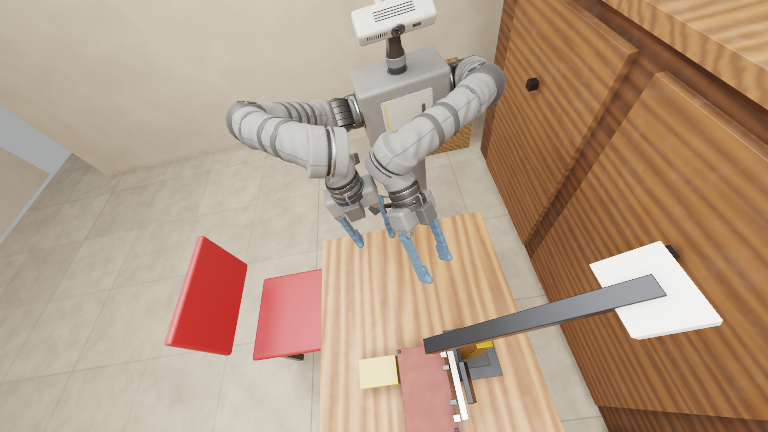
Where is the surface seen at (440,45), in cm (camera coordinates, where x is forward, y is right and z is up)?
(238.1, 49.9, 150.7)

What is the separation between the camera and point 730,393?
2.215 ft

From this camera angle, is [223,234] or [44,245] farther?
[44,245]

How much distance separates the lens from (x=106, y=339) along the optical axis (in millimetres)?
2008

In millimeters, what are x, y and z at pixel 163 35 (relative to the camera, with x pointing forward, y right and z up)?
(2094, -1713, 1403)

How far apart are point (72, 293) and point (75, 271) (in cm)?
24.3

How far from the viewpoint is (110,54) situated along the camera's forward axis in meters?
2.159

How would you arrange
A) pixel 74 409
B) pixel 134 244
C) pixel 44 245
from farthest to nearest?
pixel 44 245 > pixel 134 244 > pixel 74 409

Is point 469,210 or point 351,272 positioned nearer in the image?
point 351,272

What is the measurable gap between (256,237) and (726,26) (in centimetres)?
255.4

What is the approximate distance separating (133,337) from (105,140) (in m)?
2.122

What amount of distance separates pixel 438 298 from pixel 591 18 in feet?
3.540

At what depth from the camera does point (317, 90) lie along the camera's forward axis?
2.593 metres

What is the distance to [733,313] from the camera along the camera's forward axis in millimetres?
634

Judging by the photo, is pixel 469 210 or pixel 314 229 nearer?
pixel 469 210

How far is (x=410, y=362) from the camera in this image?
81.7 cm

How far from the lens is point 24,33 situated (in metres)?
1.989

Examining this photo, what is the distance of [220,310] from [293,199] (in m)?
1.430

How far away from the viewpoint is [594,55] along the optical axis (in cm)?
89.2

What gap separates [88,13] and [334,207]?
287.0 cm

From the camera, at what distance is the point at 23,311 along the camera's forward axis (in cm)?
229.2

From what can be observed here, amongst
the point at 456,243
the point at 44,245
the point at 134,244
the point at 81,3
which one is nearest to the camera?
the point at 456,243

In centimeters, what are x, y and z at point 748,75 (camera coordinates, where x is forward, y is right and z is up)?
(52.1, 70.5, 27.2)
